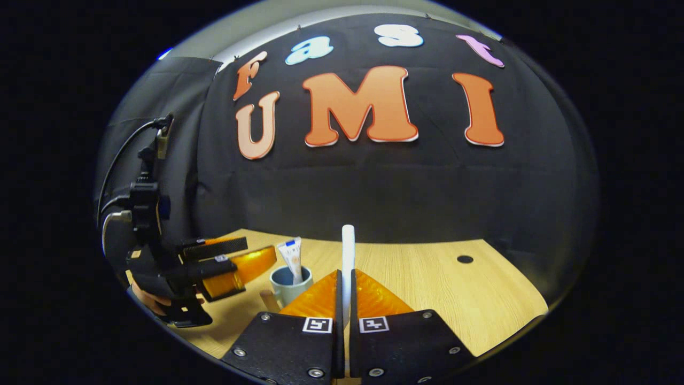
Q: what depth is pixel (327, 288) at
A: 11.0 centimeters
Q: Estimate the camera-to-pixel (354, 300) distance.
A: 9.3 centimeters
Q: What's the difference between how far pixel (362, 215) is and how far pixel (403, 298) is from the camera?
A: 31.0 centimeters
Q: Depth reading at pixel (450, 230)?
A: 48.8 centimeters
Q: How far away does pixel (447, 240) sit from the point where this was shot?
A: 50.1 centimeters
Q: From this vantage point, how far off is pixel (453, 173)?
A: 43.9 centimeters
